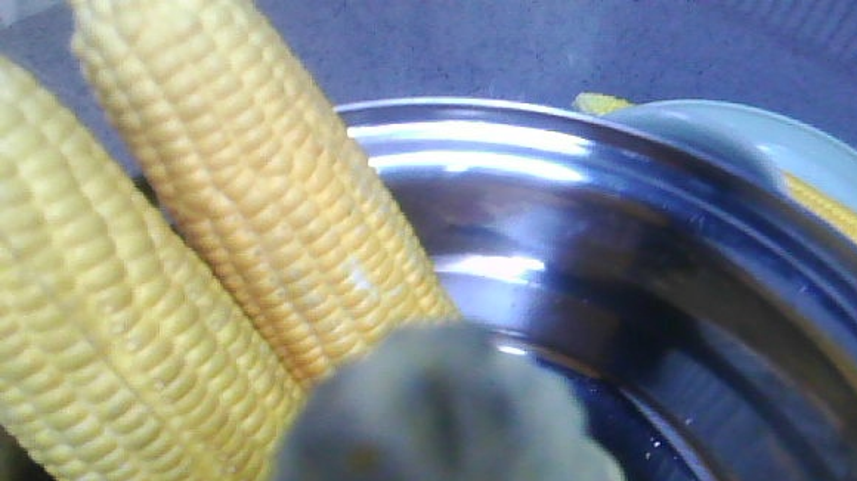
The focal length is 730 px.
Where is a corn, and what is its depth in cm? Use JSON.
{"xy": [247, 155], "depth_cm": 16.0}
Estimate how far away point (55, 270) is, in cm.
12.5
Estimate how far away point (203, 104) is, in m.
0.154
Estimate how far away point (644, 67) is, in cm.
50.8
